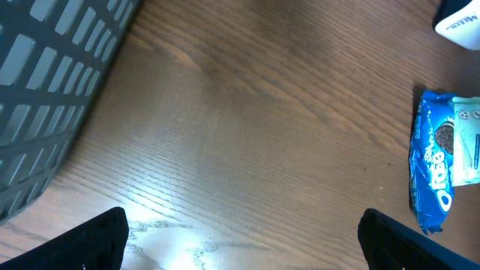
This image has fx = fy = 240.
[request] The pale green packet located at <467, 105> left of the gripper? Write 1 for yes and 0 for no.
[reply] 0
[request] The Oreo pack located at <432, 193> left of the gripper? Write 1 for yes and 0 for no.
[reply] 0
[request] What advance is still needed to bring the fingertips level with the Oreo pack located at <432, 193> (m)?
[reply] 0.200 meters
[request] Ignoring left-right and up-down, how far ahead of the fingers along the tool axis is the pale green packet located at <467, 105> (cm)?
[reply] 25.7 centimeters
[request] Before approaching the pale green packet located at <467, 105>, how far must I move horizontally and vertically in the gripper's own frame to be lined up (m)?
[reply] 0.321 meters to the right; 0.040 meters down
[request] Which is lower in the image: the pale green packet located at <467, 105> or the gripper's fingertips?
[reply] the gripper's fingertips
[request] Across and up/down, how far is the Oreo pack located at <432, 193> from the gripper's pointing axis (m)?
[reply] 0.270 meters to the right; 0.152 meters down
